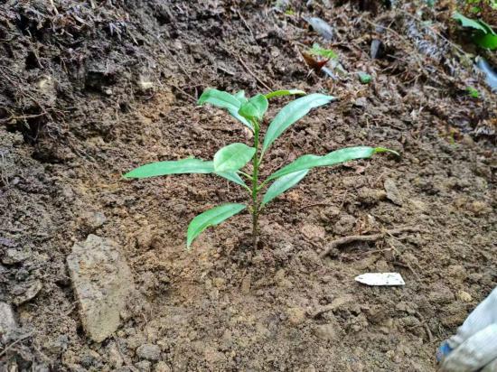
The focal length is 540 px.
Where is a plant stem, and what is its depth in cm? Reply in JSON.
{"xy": [255, 189], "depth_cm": 54.5}
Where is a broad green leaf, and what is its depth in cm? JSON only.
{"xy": [329, 159], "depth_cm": 52.0}
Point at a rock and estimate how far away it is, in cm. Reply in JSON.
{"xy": [99, 284], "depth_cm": 52.8}
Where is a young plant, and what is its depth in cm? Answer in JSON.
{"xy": [254, 153], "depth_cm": 49.2}
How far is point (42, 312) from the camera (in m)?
0.495
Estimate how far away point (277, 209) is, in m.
0.646
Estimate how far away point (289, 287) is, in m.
0.566
